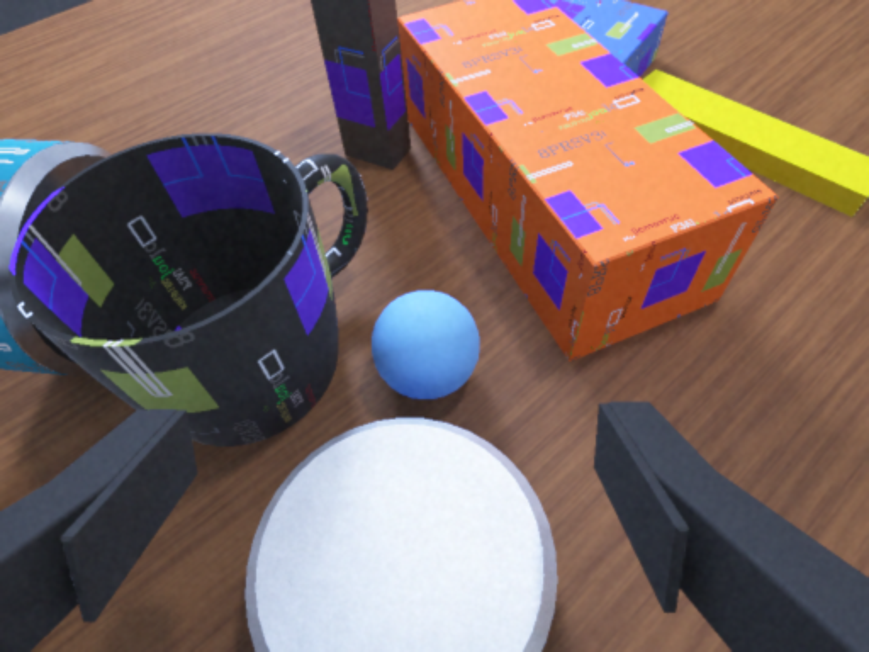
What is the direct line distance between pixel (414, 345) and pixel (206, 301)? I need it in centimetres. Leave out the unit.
11

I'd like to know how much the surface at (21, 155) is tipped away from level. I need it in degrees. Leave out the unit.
13

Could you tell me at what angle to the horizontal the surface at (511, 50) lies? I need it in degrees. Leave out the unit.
0

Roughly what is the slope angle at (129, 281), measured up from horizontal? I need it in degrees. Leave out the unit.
86

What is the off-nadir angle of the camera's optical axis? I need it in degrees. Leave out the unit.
35

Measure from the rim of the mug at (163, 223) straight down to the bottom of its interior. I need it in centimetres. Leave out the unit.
8

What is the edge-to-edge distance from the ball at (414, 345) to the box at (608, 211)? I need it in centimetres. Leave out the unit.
3

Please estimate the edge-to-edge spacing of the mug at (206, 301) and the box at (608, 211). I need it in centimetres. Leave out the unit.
5

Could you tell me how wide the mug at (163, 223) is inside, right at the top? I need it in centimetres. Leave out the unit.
8

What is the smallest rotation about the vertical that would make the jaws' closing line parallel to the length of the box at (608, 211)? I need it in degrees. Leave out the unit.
68

